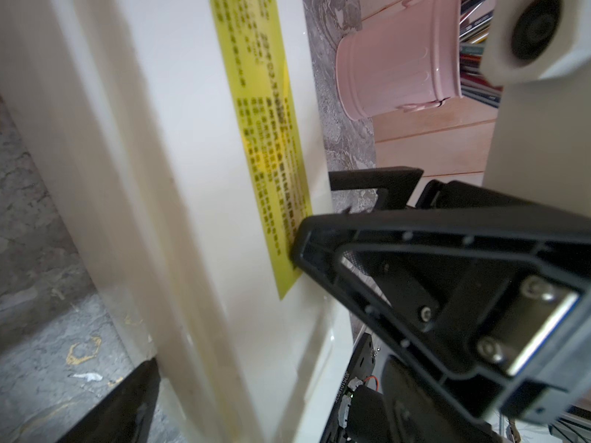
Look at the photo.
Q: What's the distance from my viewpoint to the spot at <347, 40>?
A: It's roughly 29.2 centimeters from the lens.
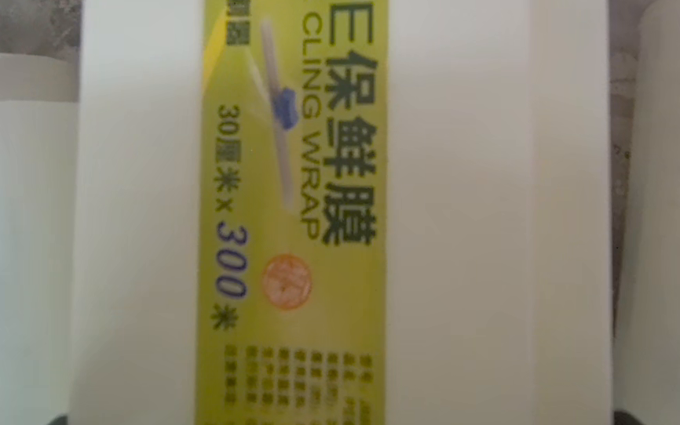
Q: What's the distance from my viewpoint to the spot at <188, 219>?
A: It's roughly 8.6 centimeters from the lens.
